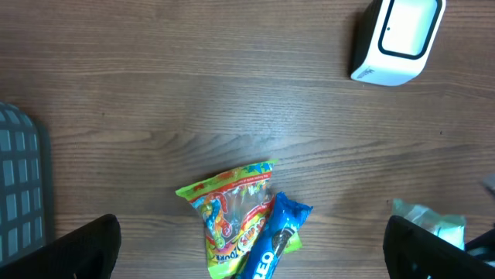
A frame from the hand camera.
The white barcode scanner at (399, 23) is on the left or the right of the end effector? right
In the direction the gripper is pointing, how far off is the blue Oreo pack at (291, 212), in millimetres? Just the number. 193
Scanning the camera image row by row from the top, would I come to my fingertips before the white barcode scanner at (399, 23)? no
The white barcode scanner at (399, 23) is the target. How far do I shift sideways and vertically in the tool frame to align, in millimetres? right: 205, up: 66
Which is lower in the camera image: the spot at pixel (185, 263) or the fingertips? the spot at pixel (185, 263)
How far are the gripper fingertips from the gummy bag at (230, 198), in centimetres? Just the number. 23.8
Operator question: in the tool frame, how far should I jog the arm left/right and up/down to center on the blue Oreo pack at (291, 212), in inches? right: 2.3, down: 6.5
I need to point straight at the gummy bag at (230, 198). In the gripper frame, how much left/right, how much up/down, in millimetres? left: 23, down: 140
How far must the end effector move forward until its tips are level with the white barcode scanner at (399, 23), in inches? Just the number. 12.0
